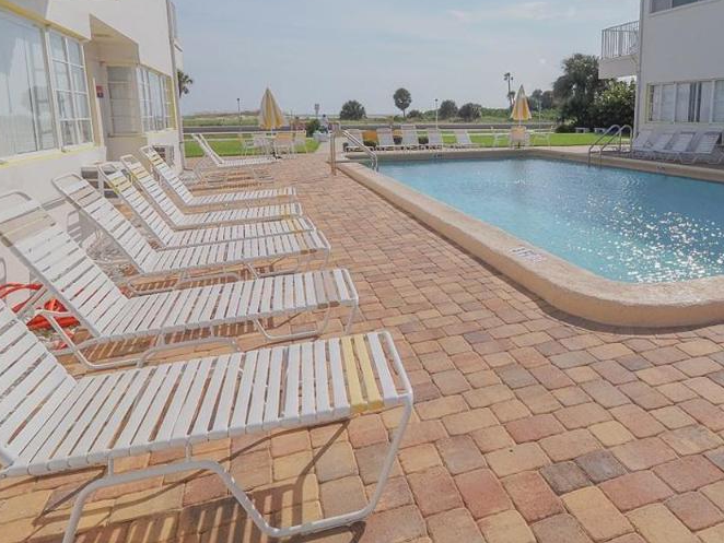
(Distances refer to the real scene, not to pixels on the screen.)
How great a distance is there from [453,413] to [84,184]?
3391 mm

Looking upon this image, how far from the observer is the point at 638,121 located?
1667 centimetres

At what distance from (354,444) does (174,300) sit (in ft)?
5.07

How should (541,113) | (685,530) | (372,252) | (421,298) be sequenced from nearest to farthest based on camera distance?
(685,530) → (421,298) → (372,252) → (541,113)

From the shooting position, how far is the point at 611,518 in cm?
206

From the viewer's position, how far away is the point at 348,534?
2.24 meters

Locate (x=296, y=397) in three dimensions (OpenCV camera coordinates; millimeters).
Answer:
(-207, 449, 2186)

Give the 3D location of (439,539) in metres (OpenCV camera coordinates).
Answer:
(0.32, 0.97, 2.13)

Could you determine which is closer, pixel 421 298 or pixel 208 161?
pixel 421 298

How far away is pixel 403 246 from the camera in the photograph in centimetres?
599

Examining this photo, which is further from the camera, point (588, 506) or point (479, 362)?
point (479, 362)

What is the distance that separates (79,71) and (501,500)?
29.1 feet

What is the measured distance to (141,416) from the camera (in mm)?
2229

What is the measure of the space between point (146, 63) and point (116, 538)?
1159cm

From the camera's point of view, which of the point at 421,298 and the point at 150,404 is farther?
the point at 421,298

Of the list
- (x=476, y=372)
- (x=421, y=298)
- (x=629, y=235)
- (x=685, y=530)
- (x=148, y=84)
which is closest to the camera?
(x=685, y=530)

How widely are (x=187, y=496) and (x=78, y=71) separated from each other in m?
7.95

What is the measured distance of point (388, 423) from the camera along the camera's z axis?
2.88 metres

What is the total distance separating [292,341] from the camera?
12.9 ft

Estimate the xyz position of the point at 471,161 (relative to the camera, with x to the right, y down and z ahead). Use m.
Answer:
(3.77, -3.74, 17.37)

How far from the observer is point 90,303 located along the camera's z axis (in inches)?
133

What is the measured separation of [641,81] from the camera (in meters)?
16.3

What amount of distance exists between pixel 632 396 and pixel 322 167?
12.4 meters
